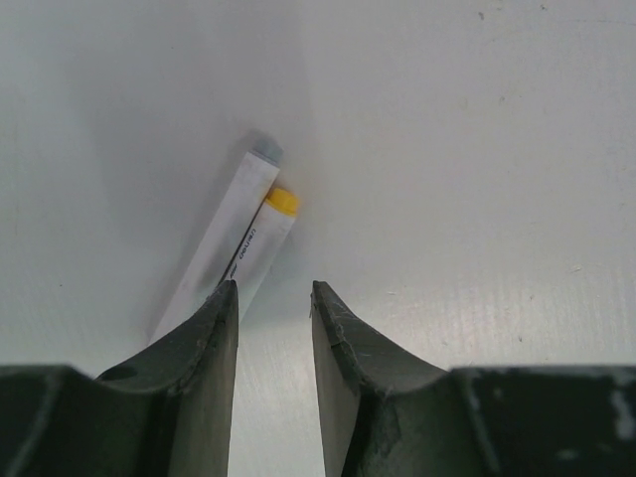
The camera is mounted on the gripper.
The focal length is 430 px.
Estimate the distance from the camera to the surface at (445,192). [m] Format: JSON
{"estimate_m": 0.17}
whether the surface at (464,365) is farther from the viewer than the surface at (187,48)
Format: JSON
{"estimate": true}
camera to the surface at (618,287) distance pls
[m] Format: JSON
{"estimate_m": 0.18}
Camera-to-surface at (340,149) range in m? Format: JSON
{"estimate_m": 0.16}
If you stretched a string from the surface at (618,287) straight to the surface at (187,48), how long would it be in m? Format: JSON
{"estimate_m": 0.19}
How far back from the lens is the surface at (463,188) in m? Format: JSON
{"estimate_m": 0.17}
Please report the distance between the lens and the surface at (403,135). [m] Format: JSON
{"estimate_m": 0.16}
